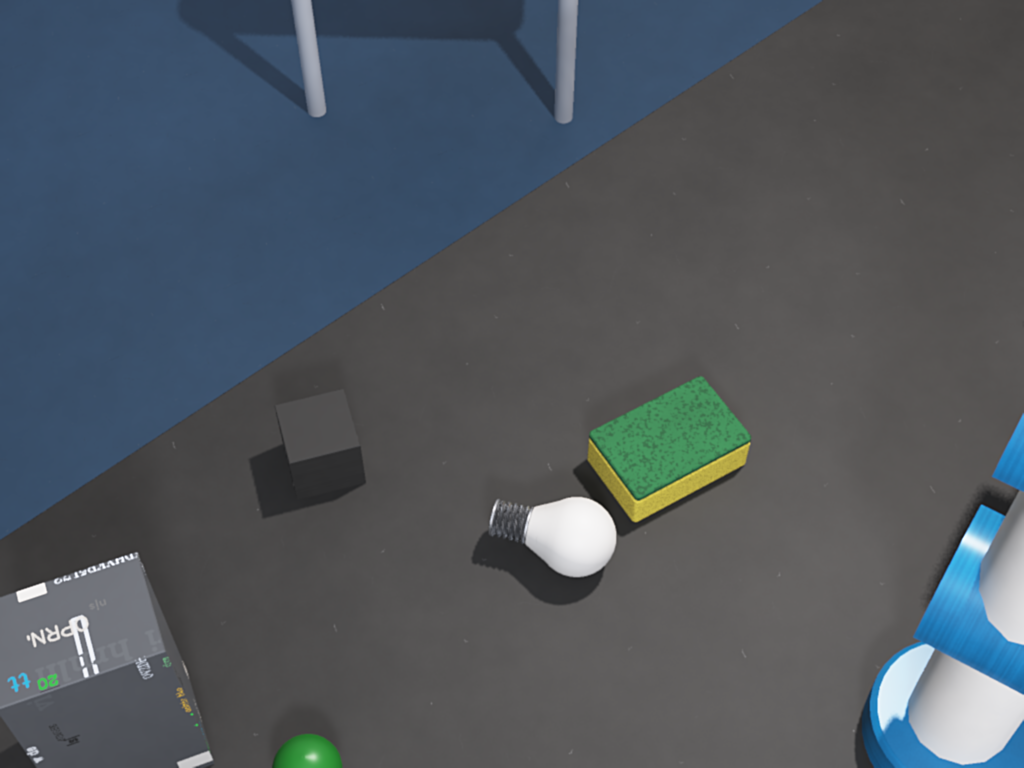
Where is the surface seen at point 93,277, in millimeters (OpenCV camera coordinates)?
(-594, -151, 2153)

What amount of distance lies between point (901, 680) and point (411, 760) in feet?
1.013

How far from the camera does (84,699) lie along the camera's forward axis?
82.0 cm

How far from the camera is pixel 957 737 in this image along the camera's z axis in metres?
0.885

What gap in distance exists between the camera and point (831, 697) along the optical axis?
0.972 meters

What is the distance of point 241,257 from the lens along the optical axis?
217.4 centimetres

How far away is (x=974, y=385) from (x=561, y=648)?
0.371m

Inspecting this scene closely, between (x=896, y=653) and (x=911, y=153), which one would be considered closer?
(x=896, y=653)

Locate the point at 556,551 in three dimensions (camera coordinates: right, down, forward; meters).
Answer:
(0.029, 0.109, 0.988)

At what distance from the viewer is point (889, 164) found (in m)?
1.237

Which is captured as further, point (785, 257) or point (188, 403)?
point (188, 403)

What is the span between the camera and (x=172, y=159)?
2283mm

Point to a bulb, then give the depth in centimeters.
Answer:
(560, 533), 98.6 centimeters

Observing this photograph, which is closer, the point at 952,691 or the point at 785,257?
the point at 952,691

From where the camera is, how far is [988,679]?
0.820 m

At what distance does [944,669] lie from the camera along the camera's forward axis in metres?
0.855

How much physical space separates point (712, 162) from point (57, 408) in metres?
1.121

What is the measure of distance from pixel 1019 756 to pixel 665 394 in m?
0.330
